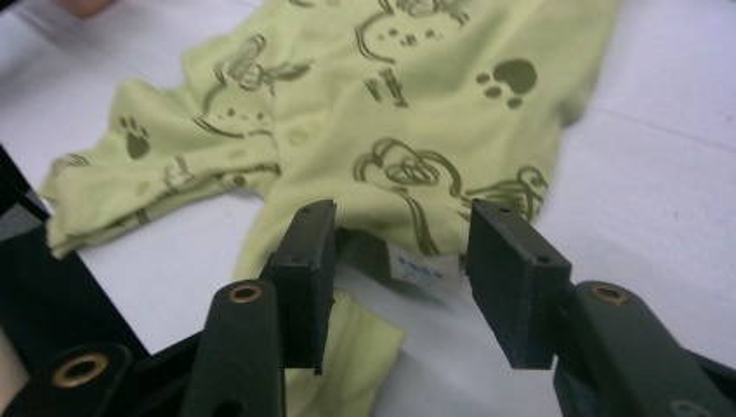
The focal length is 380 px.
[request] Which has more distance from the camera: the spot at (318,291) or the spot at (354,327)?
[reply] The spot at (354,327).
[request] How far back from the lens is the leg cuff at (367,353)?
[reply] 14.1cm.
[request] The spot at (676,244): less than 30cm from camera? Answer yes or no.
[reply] Yes.
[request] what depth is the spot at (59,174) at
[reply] 22.4cm.
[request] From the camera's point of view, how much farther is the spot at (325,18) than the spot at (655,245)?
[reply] 11.8cm.
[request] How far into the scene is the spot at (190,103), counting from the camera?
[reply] 24.6cm.
